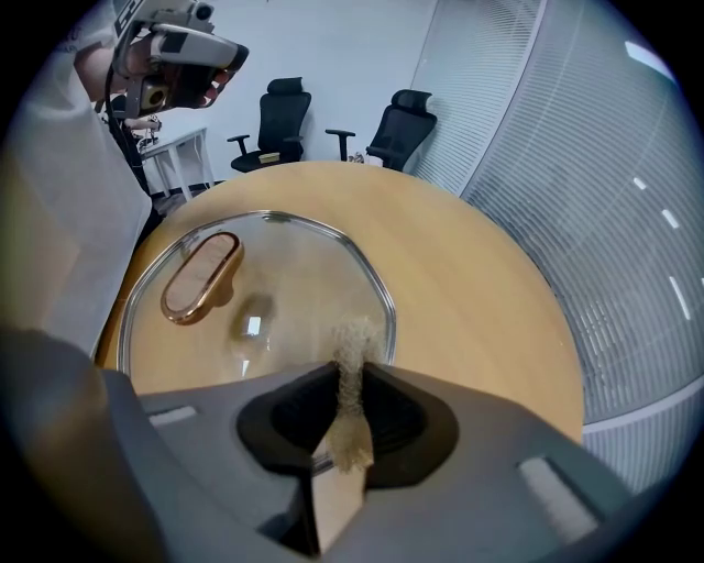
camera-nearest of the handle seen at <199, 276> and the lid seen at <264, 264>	The handle
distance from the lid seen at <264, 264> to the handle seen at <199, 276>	3.9 inches
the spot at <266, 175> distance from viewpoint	12.6 inches
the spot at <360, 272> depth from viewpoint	8.0 inches
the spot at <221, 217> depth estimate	8.4 inches
